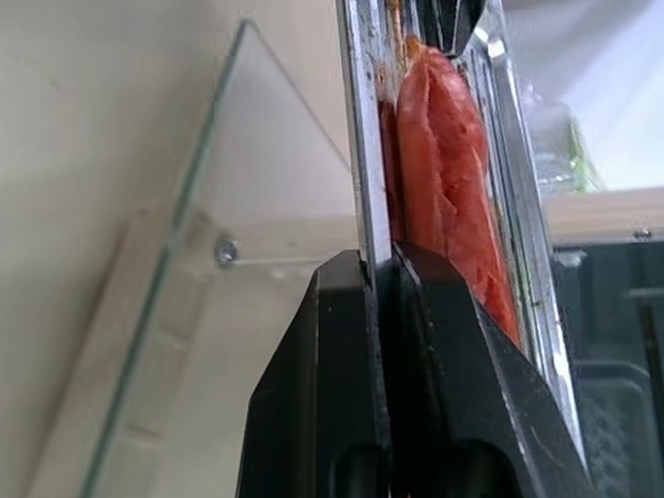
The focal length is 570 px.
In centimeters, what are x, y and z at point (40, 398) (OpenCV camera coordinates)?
(-7.0, 3.6, 13.9)

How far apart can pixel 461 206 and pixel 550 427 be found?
4.9 cm

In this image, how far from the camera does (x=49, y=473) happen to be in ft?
0.45

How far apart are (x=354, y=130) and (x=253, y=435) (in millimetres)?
50

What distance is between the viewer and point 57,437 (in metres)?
0.14

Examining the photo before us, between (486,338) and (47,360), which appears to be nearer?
(486,338)

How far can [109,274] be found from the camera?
161 mm

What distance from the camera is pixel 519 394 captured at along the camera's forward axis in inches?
2.45

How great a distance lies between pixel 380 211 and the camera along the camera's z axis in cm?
8.8

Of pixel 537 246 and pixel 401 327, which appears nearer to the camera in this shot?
pixel 401 327

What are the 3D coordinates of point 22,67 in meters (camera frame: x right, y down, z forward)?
(-0.081, -0.047, 0.144)

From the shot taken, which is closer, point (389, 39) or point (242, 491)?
point (242, 491)

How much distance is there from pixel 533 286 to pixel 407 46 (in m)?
0.09

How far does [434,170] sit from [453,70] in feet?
0.09

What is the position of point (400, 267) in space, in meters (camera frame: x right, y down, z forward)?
(0.010, 0.003, 0.086)

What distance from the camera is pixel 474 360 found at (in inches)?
2.51

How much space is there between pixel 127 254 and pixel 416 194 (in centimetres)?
10.1

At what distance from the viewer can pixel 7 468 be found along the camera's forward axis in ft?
0.43

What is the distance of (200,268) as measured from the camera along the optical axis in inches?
7.68

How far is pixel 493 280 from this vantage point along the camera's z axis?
101 millimetres

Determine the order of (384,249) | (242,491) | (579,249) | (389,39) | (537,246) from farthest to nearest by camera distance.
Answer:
1. (579,249)
2. (537,246)
3. (389,39)
4. (384,249)
5. (242,491)

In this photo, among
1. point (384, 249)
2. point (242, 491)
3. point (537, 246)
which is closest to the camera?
point (242, 491)

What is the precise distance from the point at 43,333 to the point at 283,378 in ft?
0.33
